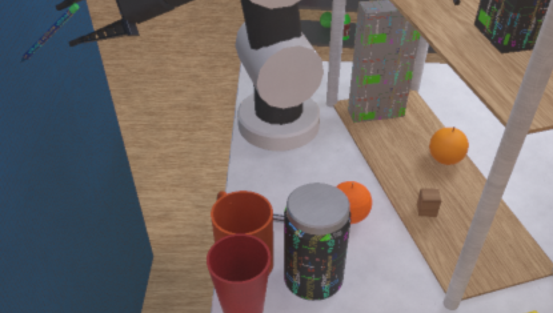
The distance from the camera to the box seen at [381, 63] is 91.1 centimeters.
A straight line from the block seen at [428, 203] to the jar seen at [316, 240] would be 24.1 centimeters long.
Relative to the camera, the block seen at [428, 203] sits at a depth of 79.0 centimeters.
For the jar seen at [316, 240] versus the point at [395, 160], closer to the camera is the jar seen at [316, 240].
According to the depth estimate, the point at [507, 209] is 82.0 centimeters from the camera.
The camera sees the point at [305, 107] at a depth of 96.7 centimeters.
